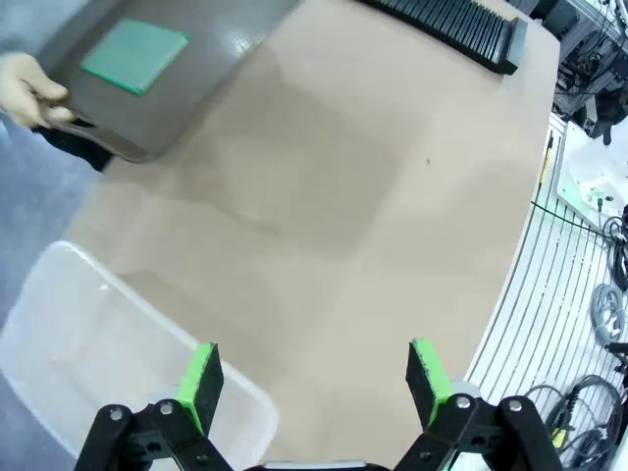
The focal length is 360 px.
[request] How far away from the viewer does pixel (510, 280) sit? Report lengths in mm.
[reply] 615mm.
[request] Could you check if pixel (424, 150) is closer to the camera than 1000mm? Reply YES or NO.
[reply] YES.
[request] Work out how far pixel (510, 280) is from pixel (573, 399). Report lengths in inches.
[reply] 12.2in.
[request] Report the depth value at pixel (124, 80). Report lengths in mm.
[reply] 283mm.
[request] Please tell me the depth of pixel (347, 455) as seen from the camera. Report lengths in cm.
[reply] 39.7cm.
